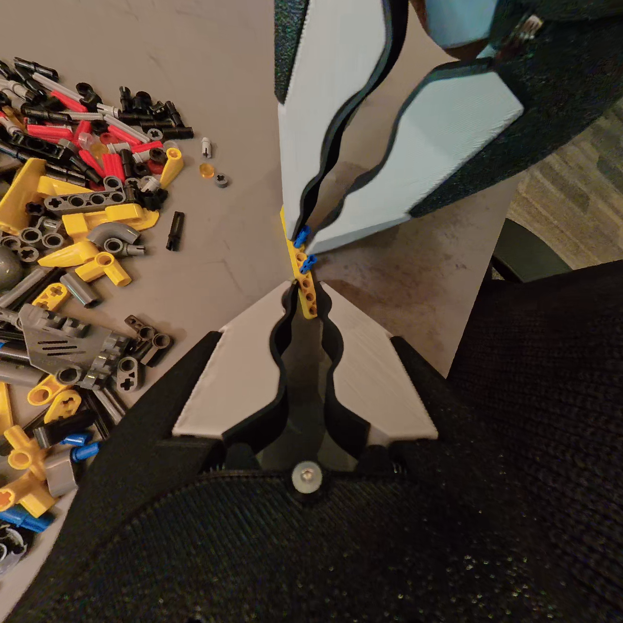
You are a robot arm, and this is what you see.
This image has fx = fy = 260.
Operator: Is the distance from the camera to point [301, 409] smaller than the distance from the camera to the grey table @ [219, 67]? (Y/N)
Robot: Y
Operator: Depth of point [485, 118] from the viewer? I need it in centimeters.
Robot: About 7.2 cm from the camera.
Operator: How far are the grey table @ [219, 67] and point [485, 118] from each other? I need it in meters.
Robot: About 0.184 m apart.
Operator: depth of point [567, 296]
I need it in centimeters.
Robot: It's roughly 16.2 cm from the lens.
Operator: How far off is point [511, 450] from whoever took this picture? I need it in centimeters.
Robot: Somewhere near 12.4 cm.
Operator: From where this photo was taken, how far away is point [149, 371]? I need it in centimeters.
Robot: I'd say 12.2 cm.
